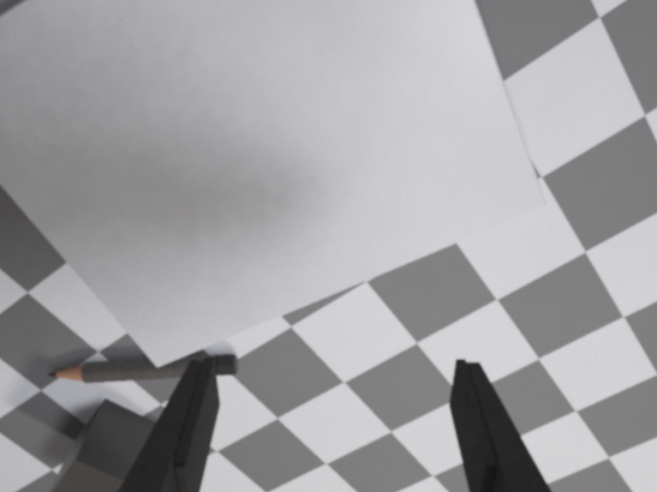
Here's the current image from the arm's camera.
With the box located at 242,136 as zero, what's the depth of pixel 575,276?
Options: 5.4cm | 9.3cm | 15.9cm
5.4cm
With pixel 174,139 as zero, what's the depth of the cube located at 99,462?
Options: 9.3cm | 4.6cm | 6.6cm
6.6cm
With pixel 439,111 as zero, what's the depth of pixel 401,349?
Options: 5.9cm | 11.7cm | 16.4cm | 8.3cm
8.3cm
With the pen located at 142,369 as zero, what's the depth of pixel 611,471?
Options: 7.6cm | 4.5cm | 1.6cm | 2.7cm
4.5cm
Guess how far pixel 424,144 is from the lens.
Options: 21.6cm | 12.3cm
21.6cm
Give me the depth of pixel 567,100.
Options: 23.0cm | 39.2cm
23.0cm
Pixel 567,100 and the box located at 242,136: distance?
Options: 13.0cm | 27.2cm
13.0cm
